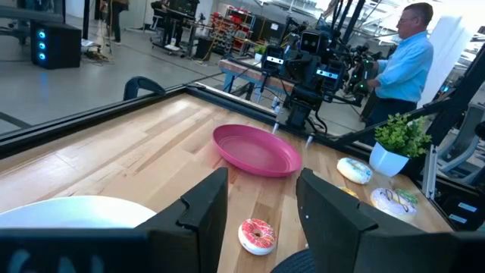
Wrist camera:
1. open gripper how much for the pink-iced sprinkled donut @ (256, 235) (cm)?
4.9 centimeters
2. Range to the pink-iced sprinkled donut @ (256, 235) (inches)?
12.3 inches
